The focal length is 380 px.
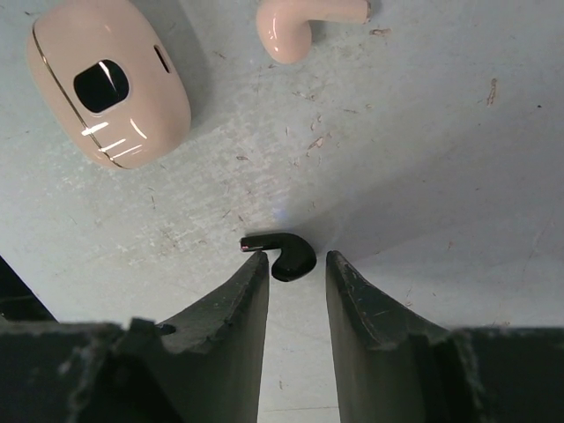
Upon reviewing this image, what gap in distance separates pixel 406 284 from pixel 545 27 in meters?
0.094

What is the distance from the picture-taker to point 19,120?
0.161 m

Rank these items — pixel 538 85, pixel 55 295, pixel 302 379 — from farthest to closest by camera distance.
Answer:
pixel 55 295
pixel 302 379
pixel 538 85

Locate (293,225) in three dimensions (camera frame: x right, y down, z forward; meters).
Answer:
(0.005, 0.005, 0.148)

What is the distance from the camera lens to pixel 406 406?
0.171 ft

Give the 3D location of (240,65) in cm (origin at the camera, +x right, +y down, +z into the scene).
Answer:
(-1.4, -4.8, 12.5)

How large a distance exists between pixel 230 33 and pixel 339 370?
0.360 ft

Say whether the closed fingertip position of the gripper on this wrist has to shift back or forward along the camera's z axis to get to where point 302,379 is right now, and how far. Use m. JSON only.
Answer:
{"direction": "forward", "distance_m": 0.039}

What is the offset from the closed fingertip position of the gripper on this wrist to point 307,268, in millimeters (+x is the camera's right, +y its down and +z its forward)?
(5, 4, 2)

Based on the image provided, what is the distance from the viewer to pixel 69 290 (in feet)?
0.678

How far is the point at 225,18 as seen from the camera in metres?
0.119

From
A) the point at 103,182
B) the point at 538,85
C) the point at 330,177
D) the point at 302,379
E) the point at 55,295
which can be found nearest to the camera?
the point at 538,85

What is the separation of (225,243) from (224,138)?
0.046 m

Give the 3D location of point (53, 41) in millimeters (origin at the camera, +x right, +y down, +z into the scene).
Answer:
(-68, -50, 114)

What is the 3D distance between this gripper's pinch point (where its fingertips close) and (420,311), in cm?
5.5

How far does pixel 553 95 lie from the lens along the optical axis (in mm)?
104

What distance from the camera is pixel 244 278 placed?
0.112 metres

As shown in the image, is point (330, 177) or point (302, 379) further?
point (302, 379)

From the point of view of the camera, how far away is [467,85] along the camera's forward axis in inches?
4.29

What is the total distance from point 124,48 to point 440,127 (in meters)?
0.097

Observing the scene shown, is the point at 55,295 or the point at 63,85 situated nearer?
the point at 63,85

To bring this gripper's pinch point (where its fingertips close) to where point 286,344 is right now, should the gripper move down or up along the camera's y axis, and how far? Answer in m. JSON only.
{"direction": "down", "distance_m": 0.045}

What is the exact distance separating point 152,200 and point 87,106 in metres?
0.051

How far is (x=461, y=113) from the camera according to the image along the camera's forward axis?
0.369ft

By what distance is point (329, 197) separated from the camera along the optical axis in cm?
13.8

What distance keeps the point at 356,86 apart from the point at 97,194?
0.120 meters

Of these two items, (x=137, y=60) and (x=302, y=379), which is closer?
(x=137, y=60)
